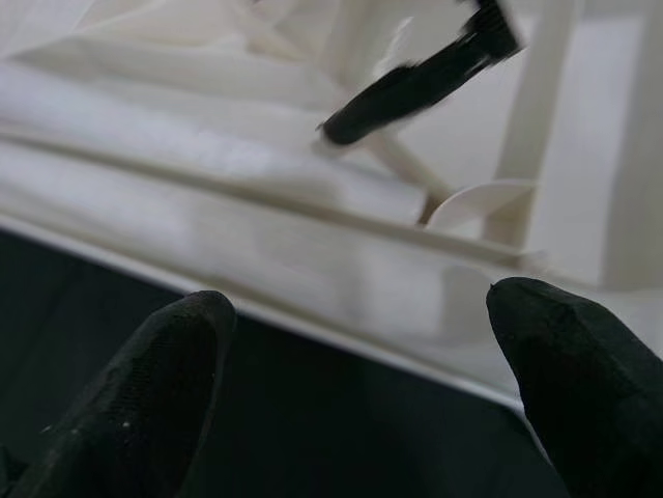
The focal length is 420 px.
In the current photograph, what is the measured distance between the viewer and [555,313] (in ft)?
0.25

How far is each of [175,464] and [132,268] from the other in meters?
0.14

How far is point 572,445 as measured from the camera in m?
0.07

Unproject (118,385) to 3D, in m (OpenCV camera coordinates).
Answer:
(-0.033, 0.021, 0.064)

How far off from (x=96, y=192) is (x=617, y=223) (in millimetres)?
232

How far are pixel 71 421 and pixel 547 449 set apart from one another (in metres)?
0.08

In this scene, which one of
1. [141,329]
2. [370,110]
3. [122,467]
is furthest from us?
[370,110]

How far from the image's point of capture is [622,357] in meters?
0.06

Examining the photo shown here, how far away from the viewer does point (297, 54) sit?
21.9 cm

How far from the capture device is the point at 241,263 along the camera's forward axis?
171 millimetres

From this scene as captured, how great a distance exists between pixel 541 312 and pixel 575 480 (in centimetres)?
2.8

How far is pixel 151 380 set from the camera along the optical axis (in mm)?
66

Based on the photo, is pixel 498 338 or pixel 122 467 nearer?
pixel 122 467

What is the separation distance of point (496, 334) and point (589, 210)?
128 millimetres

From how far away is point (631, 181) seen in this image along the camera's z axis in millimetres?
191

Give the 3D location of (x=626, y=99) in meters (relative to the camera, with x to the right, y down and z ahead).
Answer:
(0.137, -0.070, 0.199)

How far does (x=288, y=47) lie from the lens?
222 millimetres

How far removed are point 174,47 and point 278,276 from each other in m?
0.15

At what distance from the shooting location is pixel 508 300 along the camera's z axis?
0.09m

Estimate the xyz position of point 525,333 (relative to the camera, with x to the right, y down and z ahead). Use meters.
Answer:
(0.037, 0.017, 0.082)

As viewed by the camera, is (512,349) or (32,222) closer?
(512,349)

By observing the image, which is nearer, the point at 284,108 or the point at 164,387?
the point at 164,387

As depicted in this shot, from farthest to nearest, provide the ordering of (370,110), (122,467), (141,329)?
(370,110)
(141,329)
(122,467)
